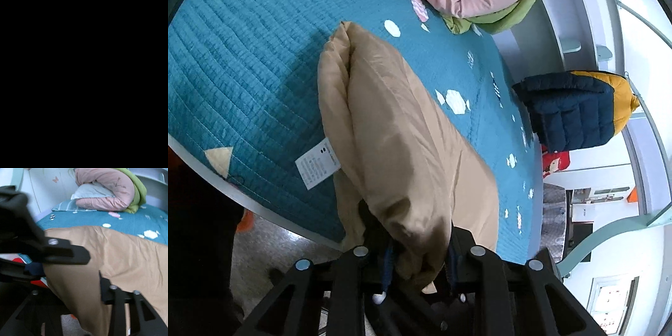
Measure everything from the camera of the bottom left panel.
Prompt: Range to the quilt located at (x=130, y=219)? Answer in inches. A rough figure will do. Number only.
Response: 16

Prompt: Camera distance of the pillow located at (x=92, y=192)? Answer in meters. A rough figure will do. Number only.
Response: 0.49

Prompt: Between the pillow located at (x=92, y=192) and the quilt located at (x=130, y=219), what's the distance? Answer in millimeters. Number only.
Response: 344

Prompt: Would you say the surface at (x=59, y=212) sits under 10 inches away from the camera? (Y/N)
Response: N.

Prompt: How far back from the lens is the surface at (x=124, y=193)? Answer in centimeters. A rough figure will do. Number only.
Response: 36

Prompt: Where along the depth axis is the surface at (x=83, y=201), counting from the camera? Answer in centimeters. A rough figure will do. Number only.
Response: 54

